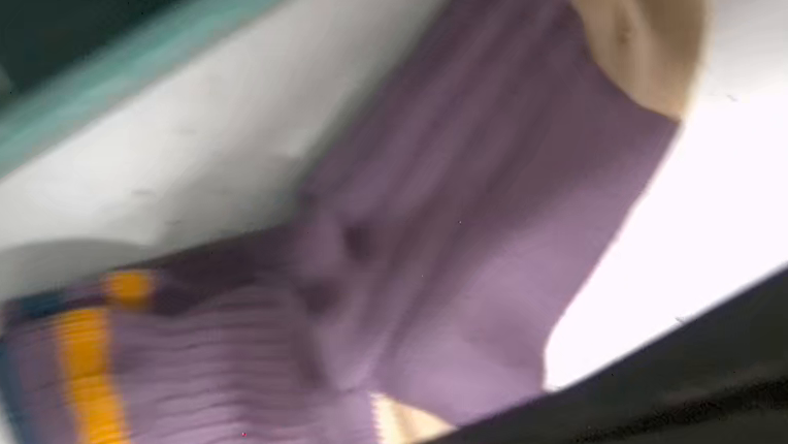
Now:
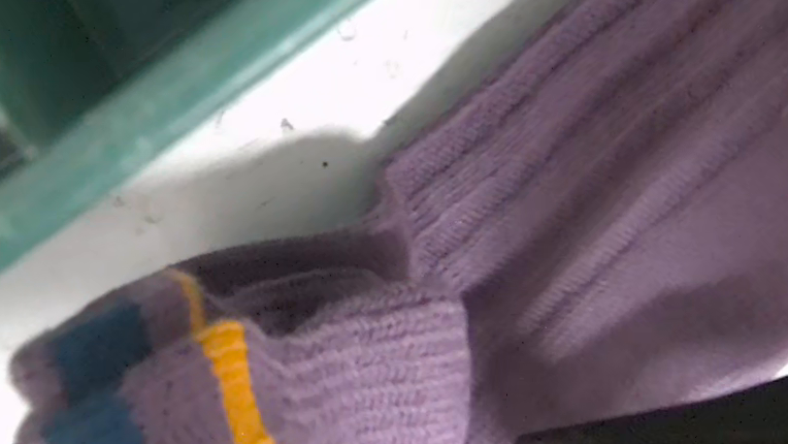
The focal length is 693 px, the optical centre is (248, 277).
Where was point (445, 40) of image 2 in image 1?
[252, 140]
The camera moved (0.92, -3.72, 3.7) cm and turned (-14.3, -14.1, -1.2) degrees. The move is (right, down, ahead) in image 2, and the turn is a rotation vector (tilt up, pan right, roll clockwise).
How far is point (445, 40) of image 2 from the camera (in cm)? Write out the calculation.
Same point in image 1: (252, 140)
Lens distortion: small, but non-square pixels can throw off triangulation
Depth: about 13.1 cm
